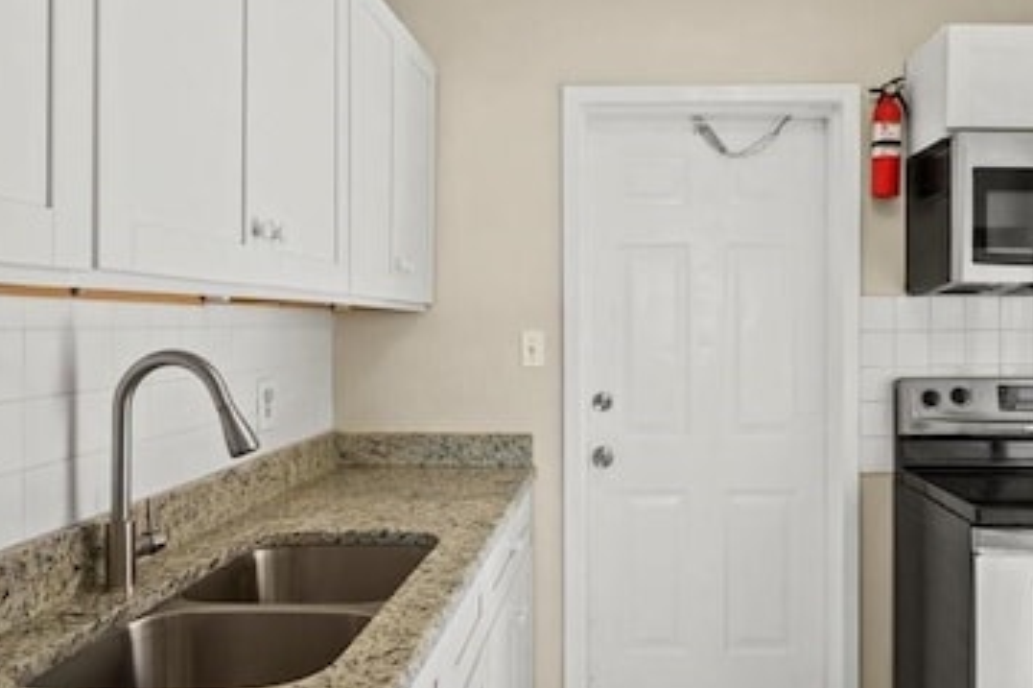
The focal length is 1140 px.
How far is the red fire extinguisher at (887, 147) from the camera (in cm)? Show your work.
Endpoints: (889, 80), (887, 202)
Actual span ≈ 35.7 cm
Apparent span = √((889 − 887)² + (202 − 80)²) = 122 px
Distance = focal length × actual span / apparent span = 1140 × 35.7 / 122 = 333.6 cm
